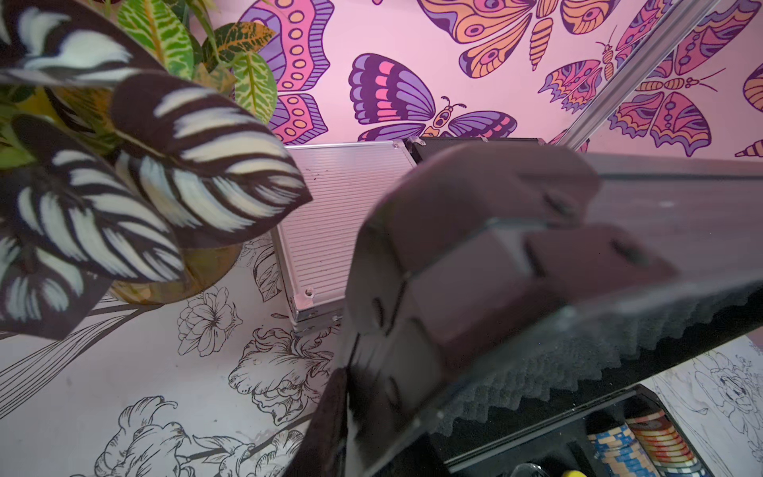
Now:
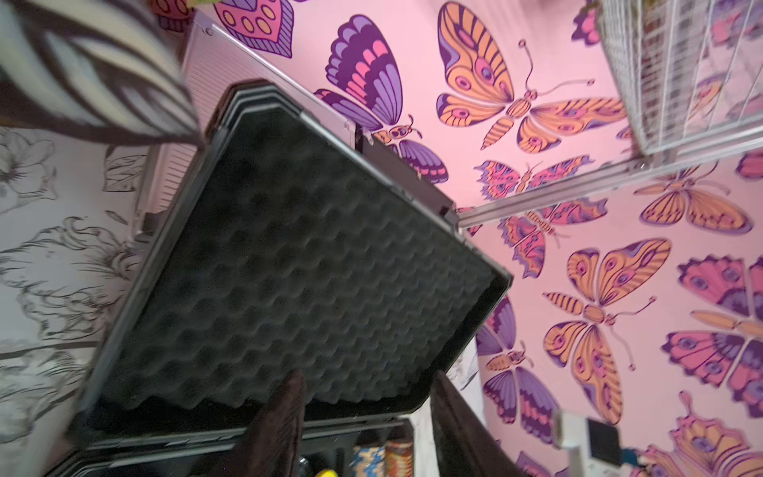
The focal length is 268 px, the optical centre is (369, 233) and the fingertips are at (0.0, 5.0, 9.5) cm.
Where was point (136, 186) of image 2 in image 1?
[280, 286]
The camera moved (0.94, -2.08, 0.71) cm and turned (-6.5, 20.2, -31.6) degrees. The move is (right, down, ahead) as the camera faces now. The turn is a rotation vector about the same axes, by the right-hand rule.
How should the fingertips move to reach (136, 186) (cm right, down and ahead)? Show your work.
In image 1: (280, 286)
Lens distortion: small, but non-square pixels can throw off triangulation
Estimated depth ≈ 23.5 cm
Right of the camera ≈ -20.4 cm
Down from the camera ≈ -3.9 cm
Offset = (right, down, depth) − fingertips = (-20.4, -3.9, 23.5) − (0.0, 5.0, 9.5) = (-20.4, -8.9, 14.0) cm
Between the fingers? no
